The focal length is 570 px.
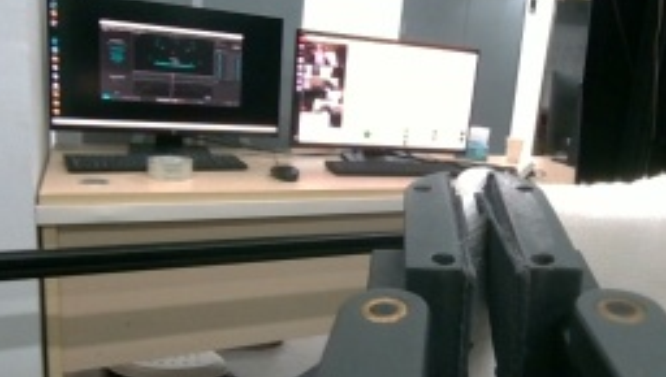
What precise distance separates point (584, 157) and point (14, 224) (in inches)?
51.10

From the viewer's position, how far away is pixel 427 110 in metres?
1.866

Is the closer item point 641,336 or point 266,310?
point 641,336

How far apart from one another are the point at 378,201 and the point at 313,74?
1.614ft

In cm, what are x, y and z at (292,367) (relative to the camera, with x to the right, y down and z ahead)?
(-13.4, 62.7, 200.8)

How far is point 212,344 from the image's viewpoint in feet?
4.833

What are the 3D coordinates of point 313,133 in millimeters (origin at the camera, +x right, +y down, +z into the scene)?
(-55, -172, 1810)

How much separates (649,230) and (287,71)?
5.577ft

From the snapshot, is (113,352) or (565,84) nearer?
(113,352)

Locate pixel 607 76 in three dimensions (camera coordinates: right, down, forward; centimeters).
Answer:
(68.8, -28.2, 133.8)

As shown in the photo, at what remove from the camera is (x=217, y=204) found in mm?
1330

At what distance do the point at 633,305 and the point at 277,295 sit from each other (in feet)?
4.846

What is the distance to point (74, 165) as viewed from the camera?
1.427 meters

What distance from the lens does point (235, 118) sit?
5.718ft

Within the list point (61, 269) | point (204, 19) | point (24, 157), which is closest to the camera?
point (61, 269)

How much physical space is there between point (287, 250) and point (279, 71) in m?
0.814

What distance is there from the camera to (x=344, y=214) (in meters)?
1.484

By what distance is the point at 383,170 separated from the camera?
1728 millimetres

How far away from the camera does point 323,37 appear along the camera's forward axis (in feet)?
5.676

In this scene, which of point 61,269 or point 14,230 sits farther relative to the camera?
point 14,230

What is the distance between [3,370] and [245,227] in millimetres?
566

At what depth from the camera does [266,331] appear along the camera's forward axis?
1.523 meters

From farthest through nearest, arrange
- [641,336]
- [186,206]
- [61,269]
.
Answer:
[186,206] > [61,269] > [641,336]
